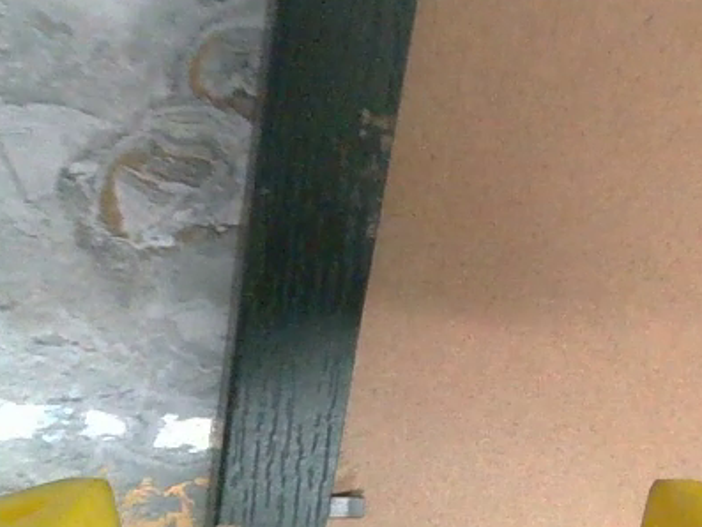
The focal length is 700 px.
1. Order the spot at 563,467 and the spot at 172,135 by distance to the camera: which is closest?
spot at 172,135
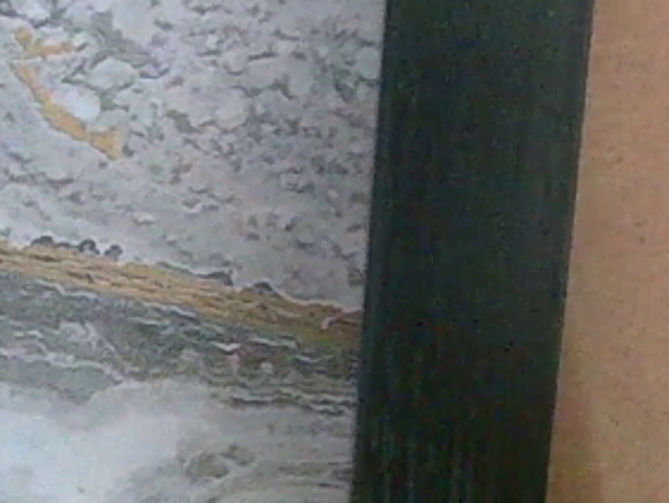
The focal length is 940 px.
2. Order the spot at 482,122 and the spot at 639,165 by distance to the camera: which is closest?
spot at 482,122
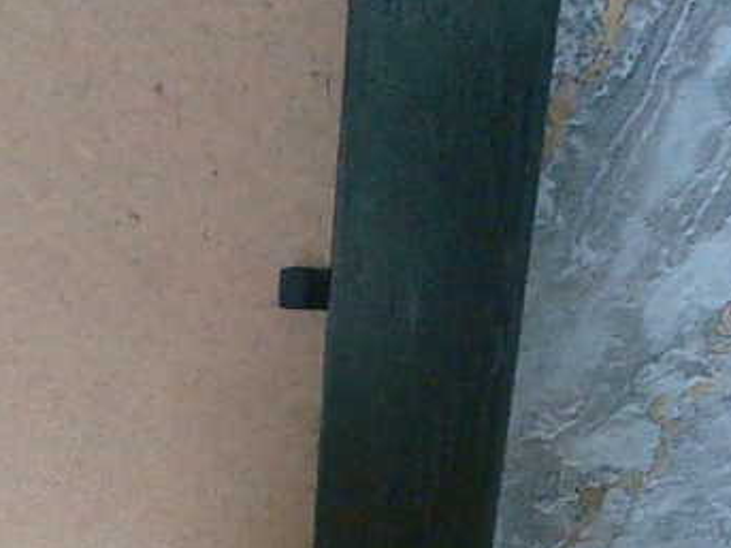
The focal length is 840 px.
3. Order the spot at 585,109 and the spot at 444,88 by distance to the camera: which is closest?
spot at 444,88
